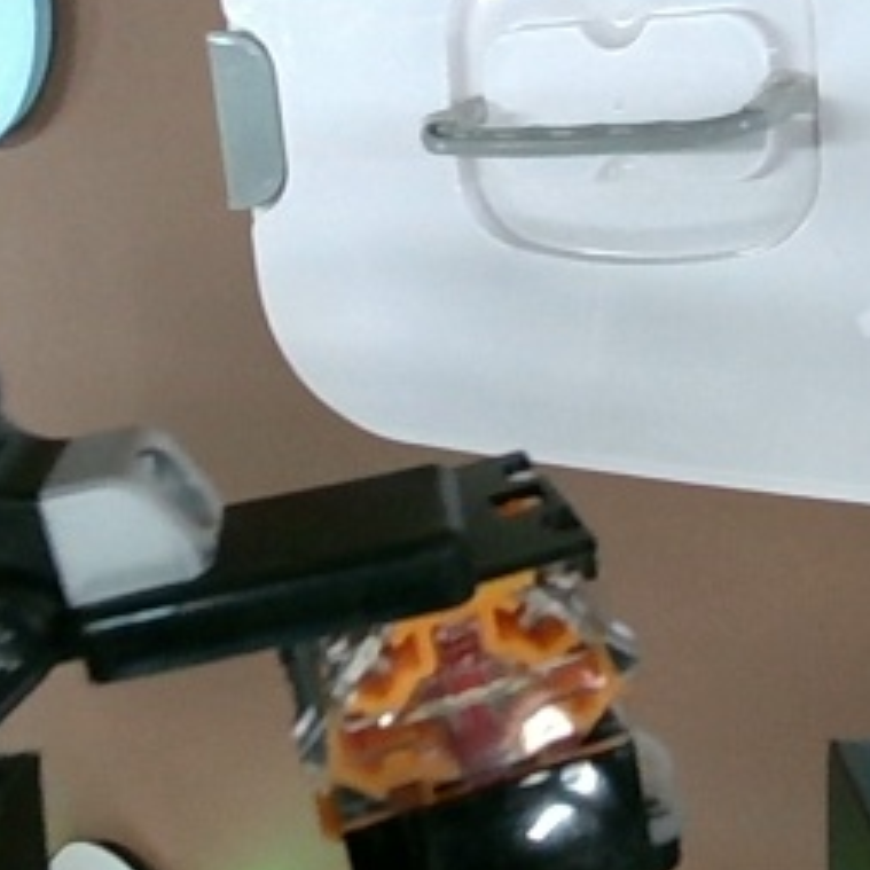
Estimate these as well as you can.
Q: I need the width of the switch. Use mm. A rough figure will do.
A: about 22 mm
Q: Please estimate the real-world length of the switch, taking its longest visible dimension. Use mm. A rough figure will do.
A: about 42 mm
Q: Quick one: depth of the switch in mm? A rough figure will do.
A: about 158 mm
